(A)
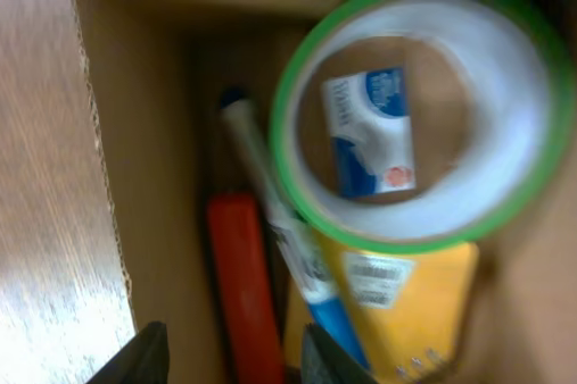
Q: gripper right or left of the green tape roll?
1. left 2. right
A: 1
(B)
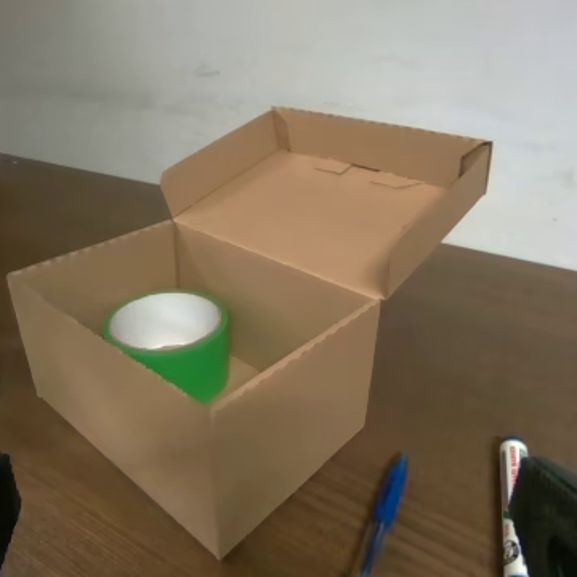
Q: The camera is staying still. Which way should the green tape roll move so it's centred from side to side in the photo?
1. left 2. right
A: 2
